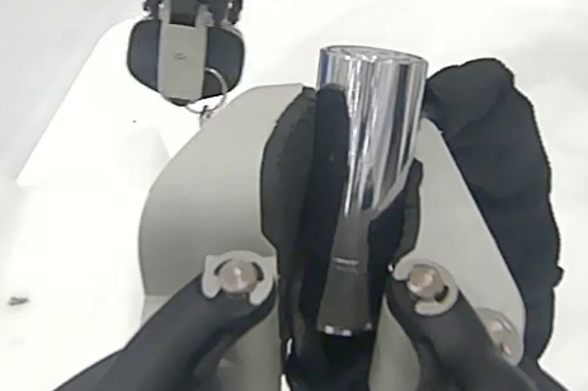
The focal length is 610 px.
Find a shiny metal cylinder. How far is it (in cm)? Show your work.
Pixel: (379, 88)
Edge pixels: (335, 334), (376, 49)
Apparent span = √((376 - 335)² + (334 - 49)²) = 288 px
Real span ≈ 5.0 cm
Depth = focal length · real span / apparent span = 610 · 5.0 / 288 = 10.6 cm
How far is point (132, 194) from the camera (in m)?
0.500
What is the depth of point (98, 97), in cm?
65.6
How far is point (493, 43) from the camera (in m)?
0.575
